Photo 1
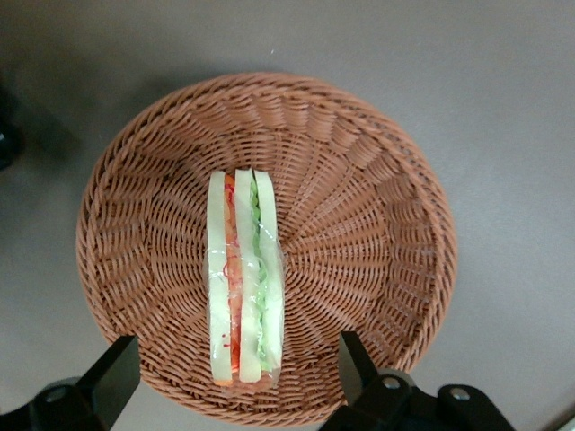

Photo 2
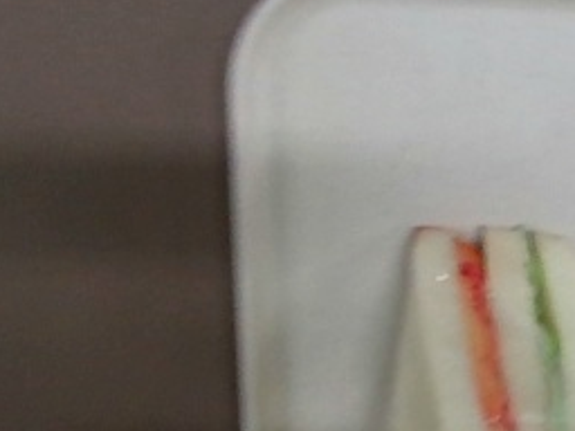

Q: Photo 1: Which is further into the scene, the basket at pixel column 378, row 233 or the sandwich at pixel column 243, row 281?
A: The basket
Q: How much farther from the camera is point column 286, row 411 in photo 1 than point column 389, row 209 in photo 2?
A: 45 mm
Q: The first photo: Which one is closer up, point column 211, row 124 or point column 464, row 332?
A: Point column 211, row 124
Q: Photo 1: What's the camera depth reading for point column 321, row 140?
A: About 281 mm
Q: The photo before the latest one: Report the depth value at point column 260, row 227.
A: About 251 mm
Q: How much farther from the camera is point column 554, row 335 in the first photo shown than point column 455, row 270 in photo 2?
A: 80 mm
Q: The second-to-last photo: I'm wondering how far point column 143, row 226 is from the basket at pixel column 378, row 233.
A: About 205 mm
